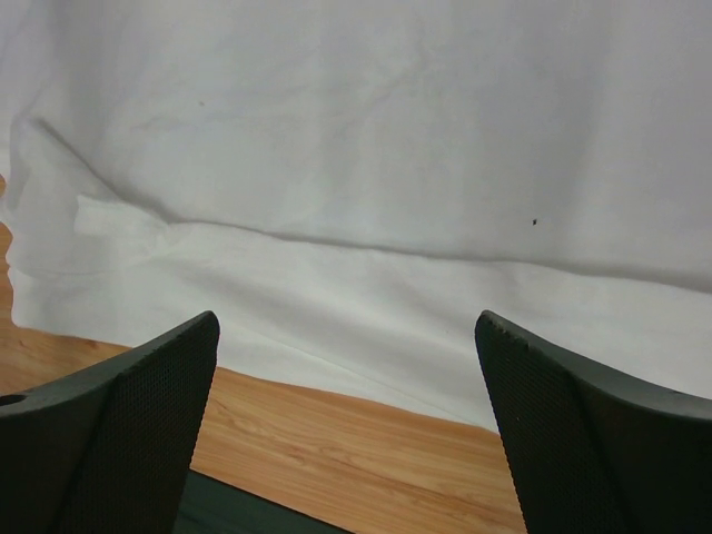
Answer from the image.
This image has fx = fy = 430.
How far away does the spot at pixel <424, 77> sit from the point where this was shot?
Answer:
25.3 centimetres
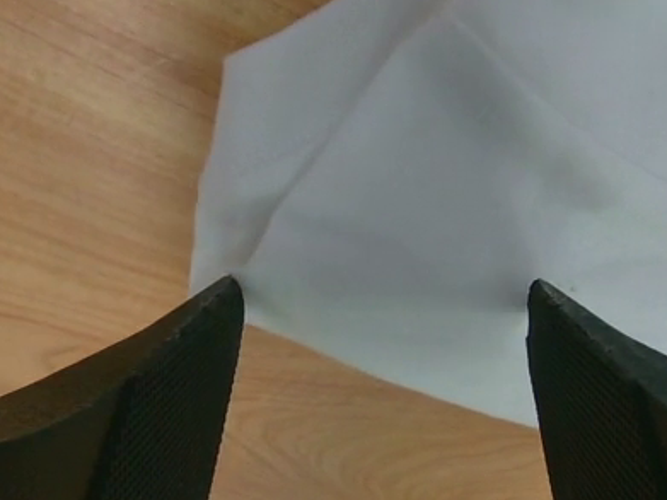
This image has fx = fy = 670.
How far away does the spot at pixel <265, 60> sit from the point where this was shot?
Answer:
13.8 centimetres
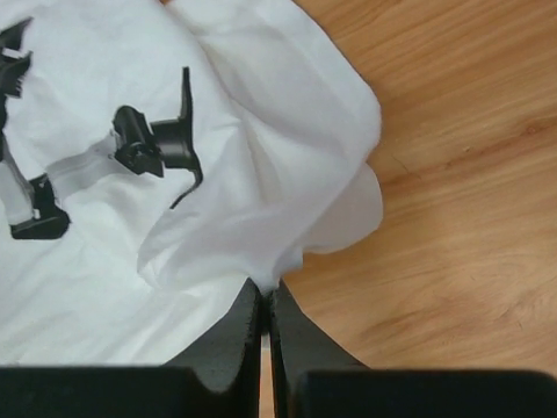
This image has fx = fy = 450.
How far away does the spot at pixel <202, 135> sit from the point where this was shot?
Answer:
34.7 centimetres
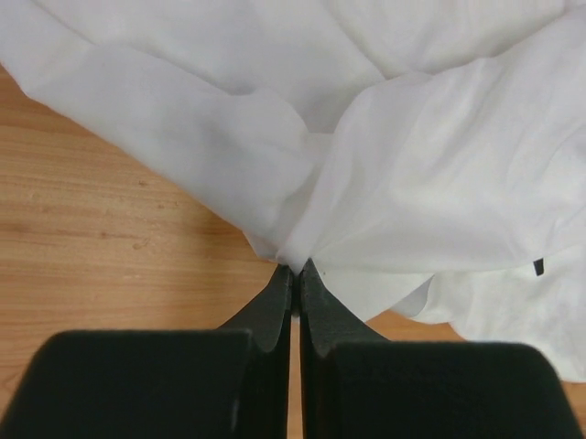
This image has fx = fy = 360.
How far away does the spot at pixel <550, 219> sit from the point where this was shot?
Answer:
22.1 centimetres
